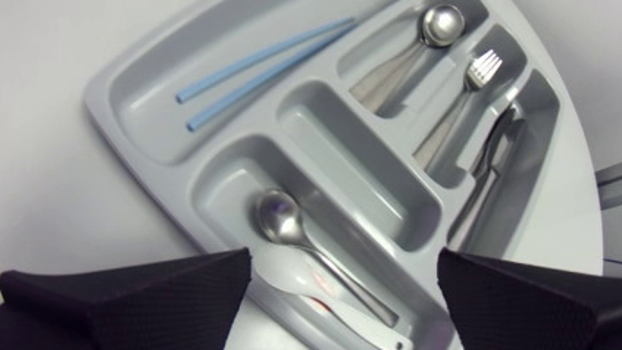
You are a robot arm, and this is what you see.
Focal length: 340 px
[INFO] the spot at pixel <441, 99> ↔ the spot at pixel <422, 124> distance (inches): 1.7
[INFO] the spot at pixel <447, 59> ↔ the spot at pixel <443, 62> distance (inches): 0.3
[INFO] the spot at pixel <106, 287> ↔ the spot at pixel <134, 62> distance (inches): 6.5
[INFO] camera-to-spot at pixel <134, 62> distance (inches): 6.8
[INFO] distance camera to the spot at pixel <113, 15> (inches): 8.3
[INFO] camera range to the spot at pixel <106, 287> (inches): 2.0
